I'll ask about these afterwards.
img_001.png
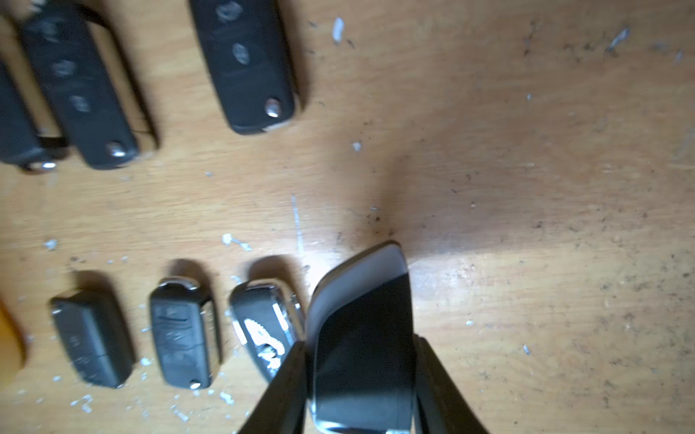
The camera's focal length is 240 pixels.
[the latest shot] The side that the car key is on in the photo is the left.
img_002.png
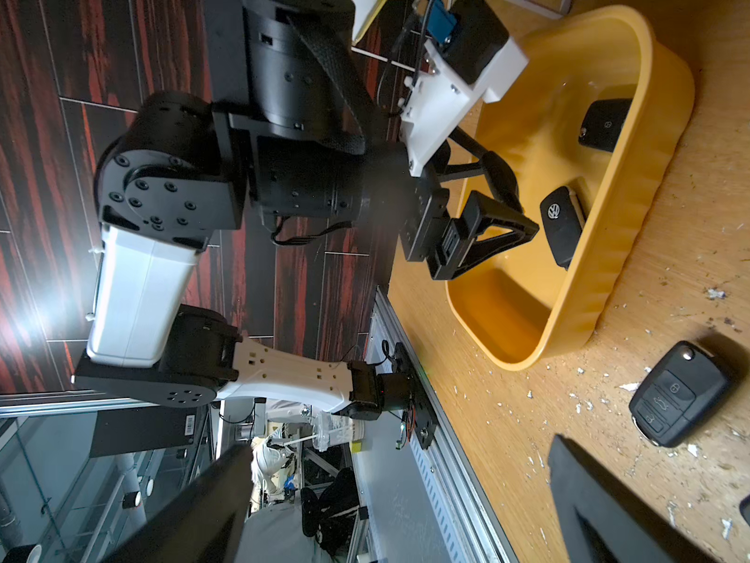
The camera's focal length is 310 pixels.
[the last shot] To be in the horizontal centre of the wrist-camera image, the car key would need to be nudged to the left.
